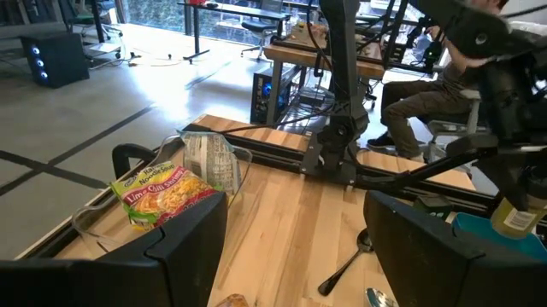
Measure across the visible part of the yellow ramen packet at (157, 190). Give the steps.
Real size ≈ 11.3 cm
Edge pixels: (126, 209), (191, 172)
Apparent size = sqrt((191 - 126)^2 + (209 - 172)^2) = 75 px
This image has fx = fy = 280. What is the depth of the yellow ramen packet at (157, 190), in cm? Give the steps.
Depth = focal length * real size / apparent size = 280 * 11.3 / 75 = 42.2 cm
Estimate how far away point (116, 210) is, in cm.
48.8
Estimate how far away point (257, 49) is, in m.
4.868
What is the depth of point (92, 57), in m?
3.799
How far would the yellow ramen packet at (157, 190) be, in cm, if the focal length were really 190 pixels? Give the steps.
Depth = focal length * real size / apparent size = 190 * 11.3 / 75 = 28.6 cm
